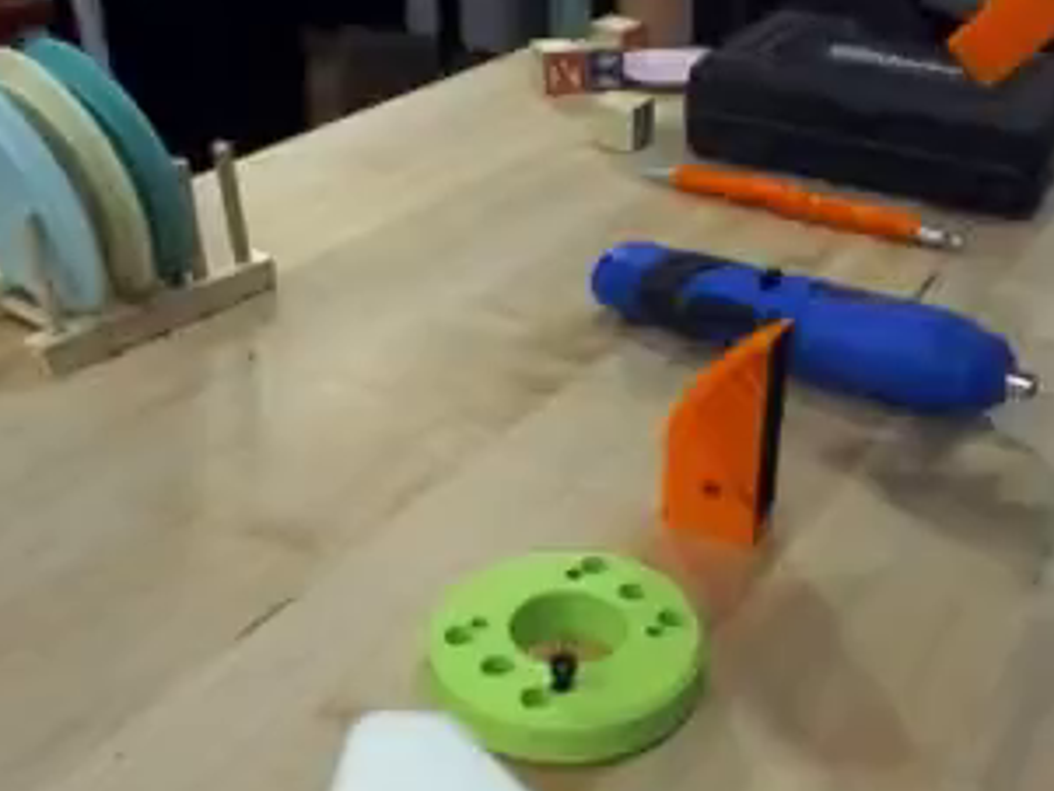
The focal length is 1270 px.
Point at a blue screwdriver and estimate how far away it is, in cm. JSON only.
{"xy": [894, 351], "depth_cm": 55.3}
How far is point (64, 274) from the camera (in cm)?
56.0
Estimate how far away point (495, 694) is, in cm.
38.6
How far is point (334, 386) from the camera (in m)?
0.570
